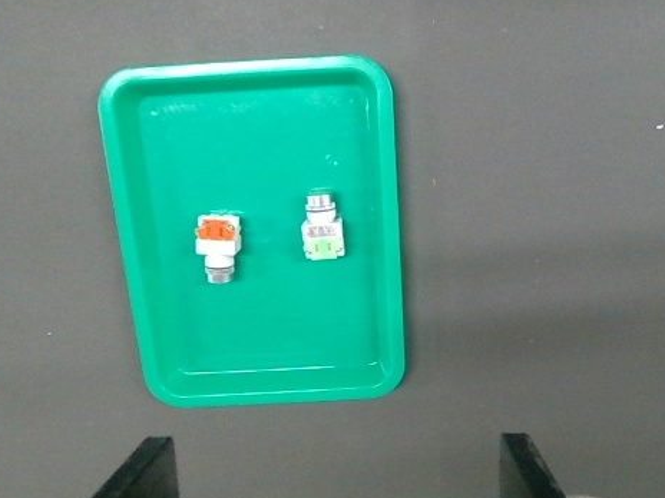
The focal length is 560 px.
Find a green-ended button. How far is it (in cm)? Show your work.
Position in the image: (324, 231)
Edges: (318, 193), (326, 259)
Apparent size = √((326 - 318)² + (259 - 193)²) = 66 px
Real size ≈ 6.2 cm
Distance = focal length · real size / apparent size = 560 · 6.2 / 66 = 52.6 cm
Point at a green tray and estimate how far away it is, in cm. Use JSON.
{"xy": [273, 328], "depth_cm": 57.5}
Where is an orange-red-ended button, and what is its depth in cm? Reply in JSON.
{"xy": [217, 242], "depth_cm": 52.3}
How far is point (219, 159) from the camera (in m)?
0.533
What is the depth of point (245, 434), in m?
0.607
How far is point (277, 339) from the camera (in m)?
0.579
